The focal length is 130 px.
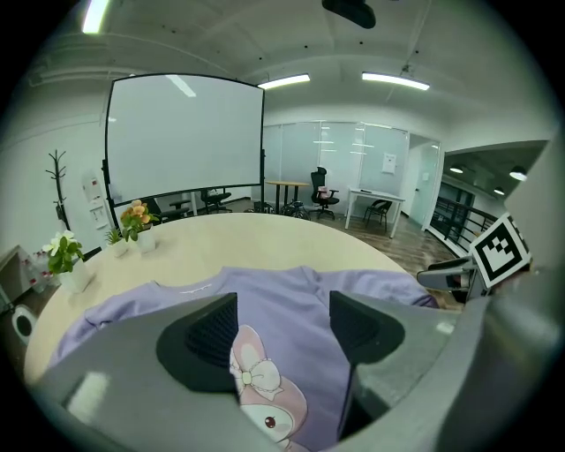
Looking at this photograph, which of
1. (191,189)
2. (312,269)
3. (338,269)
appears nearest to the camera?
(312,269)

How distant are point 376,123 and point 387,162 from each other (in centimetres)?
100.6

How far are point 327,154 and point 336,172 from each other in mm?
539

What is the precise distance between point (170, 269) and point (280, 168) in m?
3.90

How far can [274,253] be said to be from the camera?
1.111 ft

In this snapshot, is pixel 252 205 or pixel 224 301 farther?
pixel 252 205

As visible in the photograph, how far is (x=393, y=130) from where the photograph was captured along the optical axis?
218.6cm

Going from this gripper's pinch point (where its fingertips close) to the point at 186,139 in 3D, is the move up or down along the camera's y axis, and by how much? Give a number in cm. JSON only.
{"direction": "up", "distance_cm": 66.2}

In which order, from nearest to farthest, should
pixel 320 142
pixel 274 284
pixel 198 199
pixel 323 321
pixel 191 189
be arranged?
pixel 323 321
pixel 274 284
pixel 191 189
pixel 198 199
pixel 320 142

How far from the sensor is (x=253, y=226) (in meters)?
0.50

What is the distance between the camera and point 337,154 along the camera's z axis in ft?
9.73

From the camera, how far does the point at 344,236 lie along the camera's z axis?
44.7 centimetres

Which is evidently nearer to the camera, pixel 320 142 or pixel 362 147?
pixel 362 147

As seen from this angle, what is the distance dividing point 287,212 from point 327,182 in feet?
5.79

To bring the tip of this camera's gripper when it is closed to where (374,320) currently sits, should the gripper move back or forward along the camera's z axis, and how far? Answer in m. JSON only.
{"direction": "back", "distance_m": 0.064}

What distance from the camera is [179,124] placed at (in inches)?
24.25

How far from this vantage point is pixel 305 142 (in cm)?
315.0

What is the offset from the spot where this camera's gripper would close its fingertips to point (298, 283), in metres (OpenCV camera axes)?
(0.017, 0.042, 0.108)

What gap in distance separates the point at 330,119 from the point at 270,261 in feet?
12.75

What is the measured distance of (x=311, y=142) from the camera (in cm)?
310.5

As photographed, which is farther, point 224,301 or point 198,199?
point 198,199

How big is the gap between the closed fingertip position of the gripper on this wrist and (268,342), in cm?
9.4

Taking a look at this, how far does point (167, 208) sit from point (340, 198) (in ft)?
11.79

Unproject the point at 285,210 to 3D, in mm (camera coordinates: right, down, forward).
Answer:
(26, -313, 2299)

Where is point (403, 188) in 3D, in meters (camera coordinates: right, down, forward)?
(3.003, -1.008, 2.603)

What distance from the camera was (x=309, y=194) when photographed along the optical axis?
361.2 centimetres

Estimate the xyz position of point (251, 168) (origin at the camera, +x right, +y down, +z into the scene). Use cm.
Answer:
(-28.5, -52.3, 107.7)
